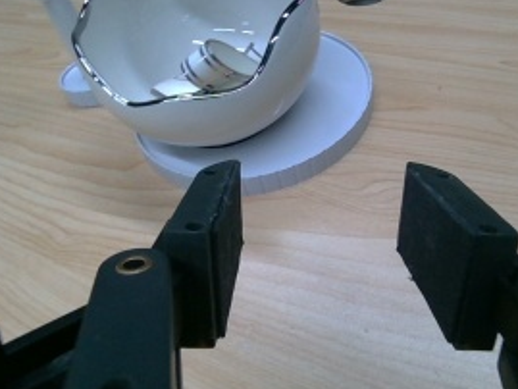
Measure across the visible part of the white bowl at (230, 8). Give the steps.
Physical span ≈ 12.8 cm
Opposite edges: (74, 48), (316, 48)
Apparent span = 316 - 74 = 242 px
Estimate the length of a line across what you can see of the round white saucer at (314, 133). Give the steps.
Physical span ≈ 14.4 cm
Opposite edges: (177, 182), (370, 76)
Apparent span = √((370 - 177)² + (182 - 76)²) = 220 px
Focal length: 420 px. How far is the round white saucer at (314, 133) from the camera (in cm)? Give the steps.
Distance = focal length · physical span / apparent span = 420 · 14.4 / 220 = 27.5 cm
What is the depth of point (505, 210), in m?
0.215
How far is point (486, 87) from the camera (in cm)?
27.9
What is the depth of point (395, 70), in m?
0.306
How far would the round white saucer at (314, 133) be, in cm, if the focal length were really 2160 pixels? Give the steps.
Distance = focal length · physical span / apparent span = 2160 · 14.4 / 220 = 141.4 cm
